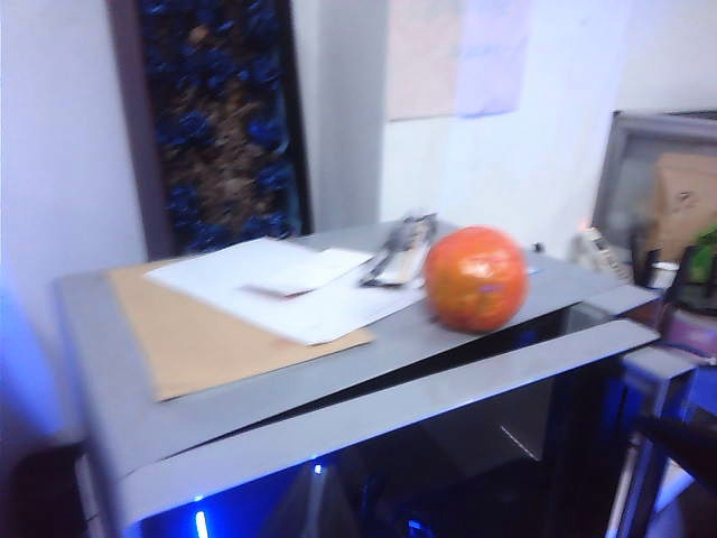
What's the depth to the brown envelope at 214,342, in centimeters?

34.7 cm

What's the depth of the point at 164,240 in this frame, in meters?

0.657 m

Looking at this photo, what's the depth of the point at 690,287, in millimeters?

921 mm

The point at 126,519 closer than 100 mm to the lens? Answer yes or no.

no

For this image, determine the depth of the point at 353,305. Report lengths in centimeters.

41.1 cm

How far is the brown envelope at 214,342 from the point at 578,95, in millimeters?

899 mm

